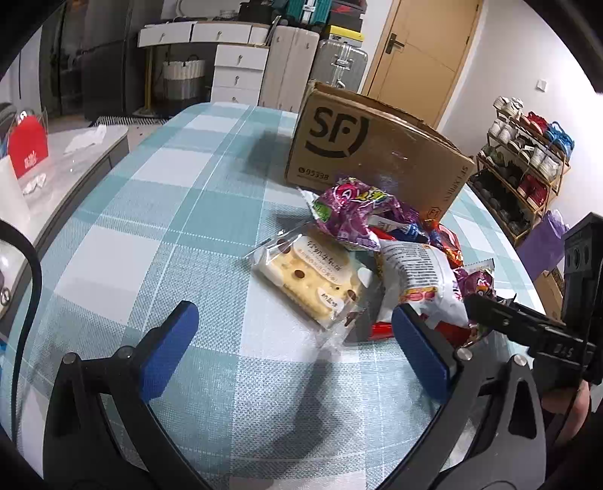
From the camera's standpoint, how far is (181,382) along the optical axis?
0.10m

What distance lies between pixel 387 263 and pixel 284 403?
0.391 feet

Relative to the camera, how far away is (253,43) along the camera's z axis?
113.9cm

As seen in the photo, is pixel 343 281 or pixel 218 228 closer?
pixel 343 281

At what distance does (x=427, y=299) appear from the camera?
0.13 meters

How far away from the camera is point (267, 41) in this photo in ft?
3.76

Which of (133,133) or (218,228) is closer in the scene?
(218,228)

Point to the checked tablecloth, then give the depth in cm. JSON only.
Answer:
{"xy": [181, 212], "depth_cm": 19.0}

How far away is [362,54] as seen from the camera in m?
1.18

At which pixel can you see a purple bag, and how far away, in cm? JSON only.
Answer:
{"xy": [350, 212], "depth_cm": 17.5}

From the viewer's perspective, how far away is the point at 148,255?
151 millimetres

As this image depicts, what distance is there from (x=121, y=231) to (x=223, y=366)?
0.457 feet

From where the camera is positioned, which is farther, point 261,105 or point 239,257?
point 261,105

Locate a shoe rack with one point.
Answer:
(525,167)

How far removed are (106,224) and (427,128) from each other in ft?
1.41

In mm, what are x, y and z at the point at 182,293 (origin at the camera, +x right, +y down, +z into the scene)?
(-76, 38, 140)

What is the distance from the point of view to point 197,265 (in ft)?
0.52

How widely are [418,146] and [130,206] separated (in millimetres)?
287

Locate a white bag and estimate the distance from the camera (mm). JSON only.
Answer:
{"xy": [421, 278], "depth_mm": 133}

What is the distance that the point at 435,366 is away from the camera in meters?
0.06

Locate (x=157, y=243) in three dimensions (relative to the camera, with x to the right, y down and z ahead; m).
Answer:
(-0.109, 0.005, 0.161)

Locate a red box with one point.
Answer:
(28, 147)

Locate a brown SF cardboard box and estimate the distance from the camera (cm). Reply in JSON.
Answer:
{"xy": [376, 150], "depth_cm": 20.7}
